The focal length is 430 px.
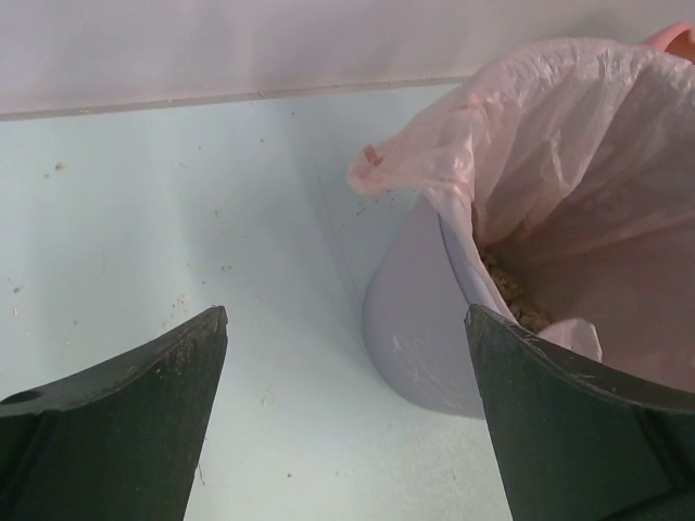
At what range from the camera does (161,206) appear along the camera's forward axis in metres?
0.440

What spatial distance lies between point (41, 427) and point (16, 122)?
20.08 inches

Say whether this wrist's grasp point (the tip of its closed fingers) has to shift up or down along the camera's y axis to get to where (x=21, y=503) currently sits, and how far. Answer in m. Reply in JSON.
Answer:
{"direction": "down", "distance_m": 0.017}

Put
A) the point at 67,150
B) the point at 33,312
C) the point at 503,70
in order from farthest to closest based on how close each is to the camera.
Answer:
the point at 67,150
the point at 33,312
the point at 503,70

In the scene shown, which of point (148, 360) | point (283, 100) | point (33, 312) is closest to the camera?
point (148, 360)

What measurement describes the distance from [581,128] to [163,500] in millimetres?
308

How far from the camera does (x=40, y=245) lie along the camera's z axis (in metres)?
0.400

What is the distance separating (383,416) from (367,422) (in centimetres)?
1.8

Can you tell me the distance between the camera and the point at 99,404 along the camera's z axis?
75 millimetres

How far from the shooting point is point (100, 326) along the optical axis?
1.275 ft

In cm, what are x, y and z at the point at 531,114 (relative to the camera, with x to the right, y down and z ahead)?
(11.6, -9.6, 27.1)

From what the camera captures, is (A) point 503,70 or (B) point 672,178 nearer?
(A) point 503,70

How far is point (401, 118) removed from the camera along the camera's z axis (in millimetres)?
553

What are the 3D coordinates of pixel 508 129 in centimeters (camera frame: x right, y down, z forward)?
(9.4, -8.0, 25.1)

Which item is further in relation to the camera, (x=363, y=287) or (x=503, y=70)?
(x=363, y=287)

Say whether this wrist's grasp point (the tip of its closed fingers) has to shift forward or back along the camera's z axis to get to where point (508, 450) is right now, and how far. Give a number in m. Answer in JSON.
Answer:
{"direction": "back", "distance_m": 0.037}

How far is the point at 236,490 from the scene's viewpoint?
368 mm

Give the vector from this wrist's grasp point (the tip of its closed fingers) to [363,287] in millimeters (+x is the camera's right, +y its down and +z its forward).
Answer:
(15, 7, 311)

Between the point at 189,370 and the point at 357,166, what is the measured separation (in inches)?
8.23

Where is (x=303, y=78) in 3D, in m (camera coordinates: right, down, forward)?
(-0.059, -0.230, 0.524)

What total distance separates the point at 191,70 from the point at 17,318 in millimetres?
299

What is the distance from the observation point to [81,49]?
1.296ft

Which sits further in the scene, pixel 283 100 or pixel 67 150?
pixel 283 100

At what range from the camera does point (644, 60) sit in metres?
0.263

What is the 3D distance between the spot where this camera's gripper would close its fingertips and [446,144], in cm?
10.4

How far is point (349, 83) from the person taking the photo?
1.823 ft

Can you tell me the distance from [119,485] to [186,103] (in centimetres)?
48.9
